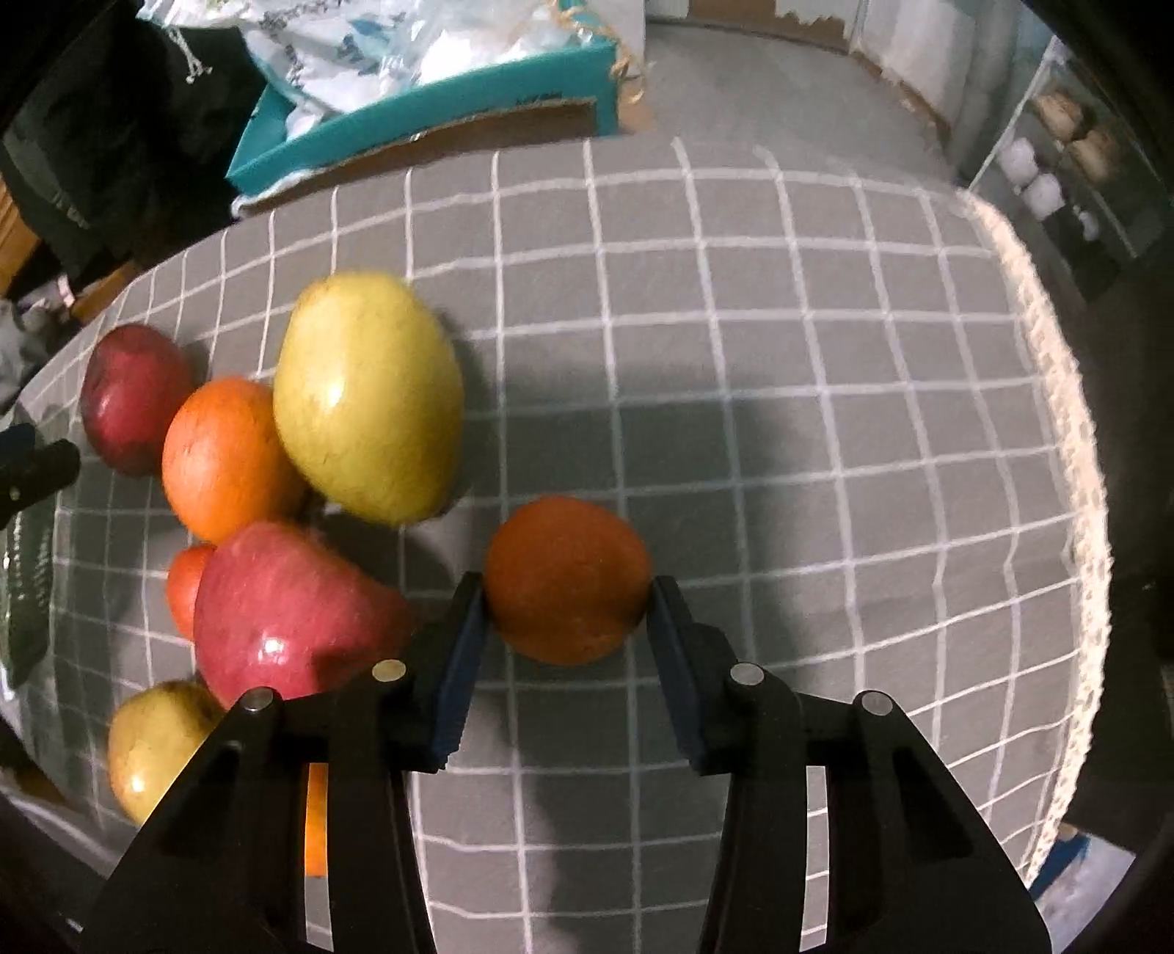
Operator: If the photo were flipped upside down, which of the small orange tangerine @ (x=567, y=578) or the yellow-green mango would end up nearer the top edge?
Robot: the small orange tangerine
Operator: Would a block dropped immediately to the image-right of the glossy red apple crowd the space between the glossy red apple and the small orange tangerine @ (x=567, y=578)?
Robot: yes
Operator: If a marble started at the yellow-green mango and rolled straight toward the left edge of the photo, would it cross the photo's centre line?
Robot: no
